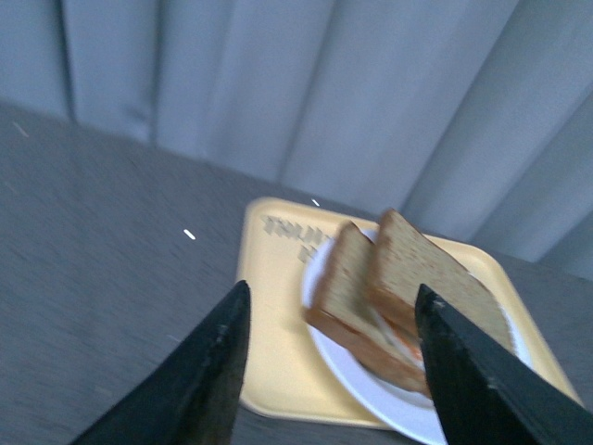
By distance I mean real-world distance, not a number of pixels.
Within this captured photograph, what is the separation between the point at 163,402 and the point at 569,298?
58.8 cm

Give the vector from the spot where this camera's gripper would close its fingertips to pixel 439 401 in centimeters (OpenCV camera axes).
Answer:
(2.4, 2.3, -1.5)

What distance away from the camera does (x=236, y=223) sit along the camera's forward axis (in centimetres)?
39.8

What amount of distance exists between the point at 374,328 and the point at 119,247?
0.752 feet

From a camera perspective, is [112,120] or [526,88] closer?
[526,88]

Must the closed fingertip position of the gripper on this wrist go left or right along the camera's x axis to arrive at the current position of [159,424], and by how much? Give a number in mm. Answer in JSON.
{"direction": "left", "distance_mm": 31}

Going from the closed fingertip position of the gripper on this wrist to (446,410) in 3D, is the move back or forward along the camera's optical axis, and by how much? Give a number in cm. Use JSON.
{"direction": "back", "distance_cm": 1.8}

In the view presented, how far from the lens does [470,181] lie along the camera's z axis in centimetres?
43.9

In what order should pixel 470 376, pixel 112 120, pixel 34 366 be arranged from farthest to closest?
1. pixel 112 120
2. pixel 34 366
3. pixel 470 376

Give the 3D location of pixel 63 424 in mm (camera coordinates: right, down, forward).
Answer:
(-137, 116, 216)

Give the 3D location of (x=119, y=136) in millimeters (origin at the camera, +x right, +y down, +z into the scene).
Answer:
(-214, -110, 447)

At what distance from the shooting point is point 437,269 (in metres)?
0.314

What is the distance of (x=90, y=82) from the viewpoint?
15.64 inches

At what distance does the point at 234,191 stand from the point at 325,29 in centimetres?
19.9

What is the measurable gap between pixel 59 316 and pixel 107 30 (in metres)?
0.276

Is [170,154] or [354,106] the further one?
[170,154]

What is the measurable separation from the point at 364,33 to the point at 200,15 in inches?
6.20

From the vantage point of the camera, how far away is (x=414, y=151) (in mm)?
417

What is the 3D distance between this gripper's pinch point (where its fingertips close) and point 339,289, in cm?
19.5

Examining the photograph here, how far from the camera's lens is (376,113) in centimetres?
39.4

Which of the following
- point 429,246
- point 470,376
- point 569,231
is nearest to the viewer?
point 470,376

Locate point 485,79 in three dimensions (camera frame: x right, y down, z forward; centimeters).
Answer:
(19.6, -15.3, 37.9)

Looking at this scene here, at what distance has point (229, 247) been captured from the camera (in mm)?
369

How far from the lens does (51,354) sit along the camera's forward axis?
0.243 metres

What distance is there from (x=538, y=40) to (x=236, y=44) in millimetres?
287

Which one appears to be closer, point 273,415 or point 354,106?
point 273,415

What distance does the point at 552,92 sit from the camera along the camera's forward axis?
1.192 feet
